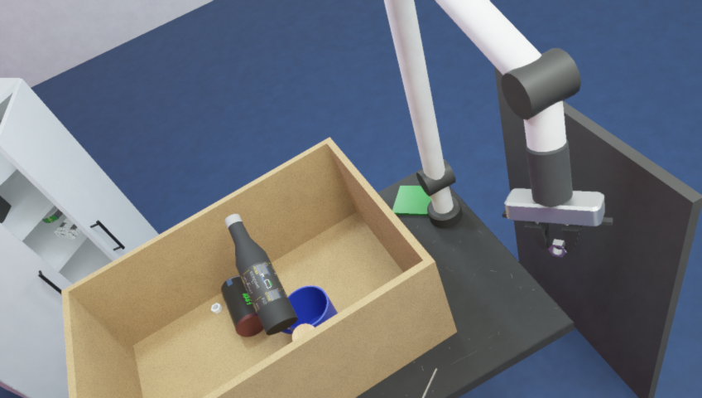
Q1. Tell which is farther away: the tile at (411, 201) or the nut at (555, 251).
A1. the tile

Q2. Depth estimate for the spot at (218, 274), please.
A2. about 1.166 m

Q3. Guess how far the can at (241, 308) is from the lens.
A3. about 1.067 m

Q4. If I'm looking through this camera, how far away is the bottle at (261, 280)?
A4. about 0.935 m

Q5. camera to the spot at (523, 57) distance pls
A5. about 0.557 m

